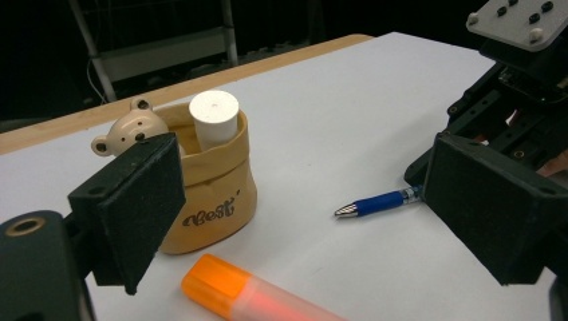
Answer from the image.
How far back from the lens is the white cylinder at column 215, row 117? 15.4 cm
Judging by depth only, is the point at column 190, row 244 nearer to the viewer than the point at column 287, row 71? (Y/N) Y
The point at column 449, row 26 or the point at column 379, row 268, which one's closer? the point at column 379, row 268
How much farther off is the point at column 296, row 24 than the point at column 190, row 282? 243.6 cm
